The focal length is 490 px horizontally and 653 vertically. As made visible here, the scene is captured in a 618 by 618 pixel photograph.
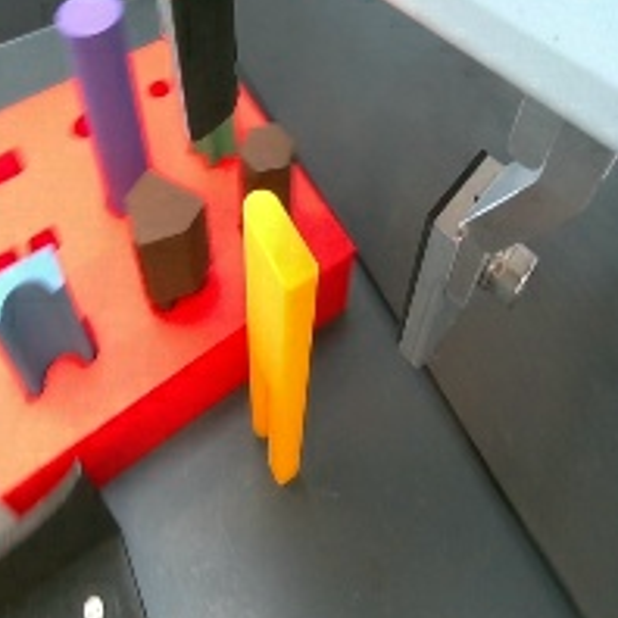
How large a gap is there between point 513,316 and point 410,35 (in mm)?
169

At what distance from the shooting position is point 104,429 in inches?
10.16

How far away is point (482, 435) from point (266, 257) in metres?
0.189

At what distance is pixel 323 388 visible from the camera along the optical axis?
329 millimetres

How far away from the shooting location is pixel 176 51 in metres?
0.143

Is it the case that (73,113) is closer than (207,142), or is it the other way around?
(207,142)

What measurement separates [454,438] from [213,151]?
0.217 metres

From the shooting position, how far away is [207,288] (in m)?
0.297

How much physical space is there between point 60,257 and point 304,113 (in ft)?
0.700

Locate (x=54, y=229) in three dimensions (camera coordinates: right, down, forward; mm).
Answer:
(-168, -40, 311)

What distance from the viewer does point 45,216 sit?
31.4 cm

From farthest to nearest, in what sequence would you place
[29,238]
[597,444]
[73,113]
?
[73,113] → [29,238] → [597,444]

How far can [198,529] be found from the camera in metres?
0.283

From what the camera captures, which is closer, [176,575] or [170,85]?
[176,575]

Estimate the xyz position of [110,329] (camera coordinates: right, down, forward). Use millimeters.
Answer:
(-117, 9, 280)

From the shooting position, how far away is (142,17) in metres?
0.508

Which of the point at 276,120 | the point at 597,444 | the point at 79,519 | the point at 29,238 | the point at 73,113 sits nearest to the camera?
the point at 79,519

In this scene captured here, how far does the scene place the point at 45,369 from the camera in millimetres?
264

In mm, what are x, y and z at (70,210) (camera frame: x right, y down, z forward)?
(-161, -50, 318)

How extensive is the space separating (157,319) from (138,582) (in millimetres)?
112

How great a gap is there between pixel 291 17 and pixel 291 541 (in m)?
0.326

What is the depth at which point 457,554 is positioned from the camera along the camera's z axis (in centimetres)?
28.8

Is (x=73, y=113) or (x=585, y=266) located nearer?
(x=585, y=266)
